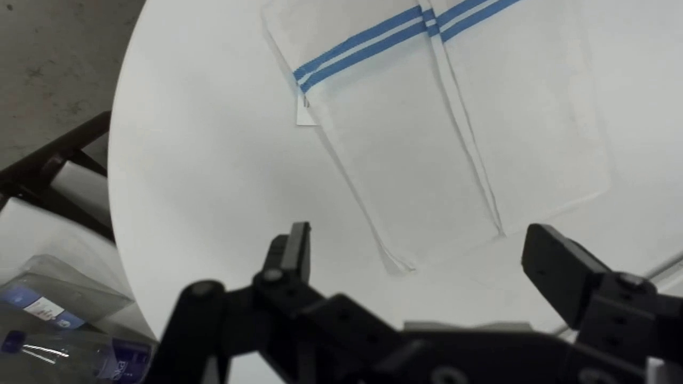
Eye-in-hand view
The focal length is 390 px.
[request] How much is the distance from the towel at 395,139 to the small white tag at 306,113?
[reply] 9.8cm
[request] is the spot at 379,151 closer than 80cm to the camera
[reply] yes
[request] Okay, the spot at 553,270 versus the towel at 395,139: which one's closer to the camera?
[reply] the spot at 553,270
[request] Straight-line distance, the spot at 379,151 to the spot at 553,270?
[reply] 29.3cm
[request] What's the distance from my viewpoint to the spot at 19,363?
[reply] 55.2cm
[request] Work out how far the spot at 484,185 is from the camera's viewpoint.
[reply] 44.1cm
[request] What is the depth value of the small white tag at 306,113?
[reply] 40.1cm
